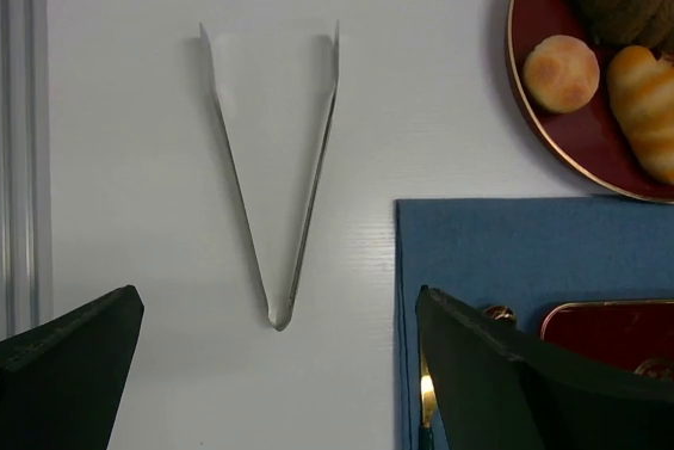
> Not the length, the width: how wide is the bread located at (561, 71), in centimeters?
6.1 cm
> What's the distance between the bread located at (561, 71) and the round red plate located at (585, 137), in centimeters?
7.3 cm
